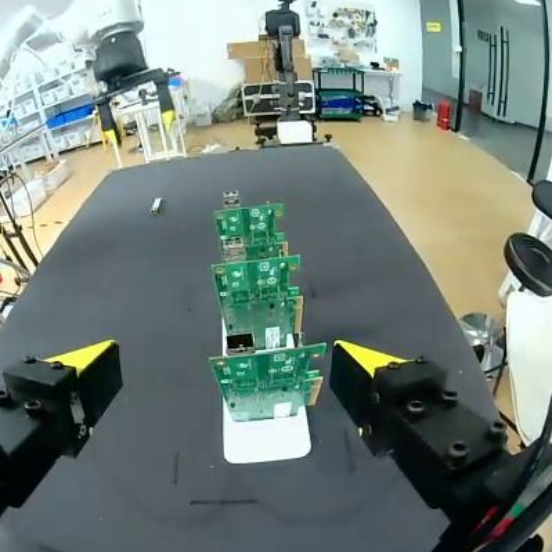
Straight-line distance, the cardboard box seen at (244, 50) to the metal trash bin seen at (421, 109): 104 in.
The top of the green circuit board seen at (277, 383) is 5 in above the table.
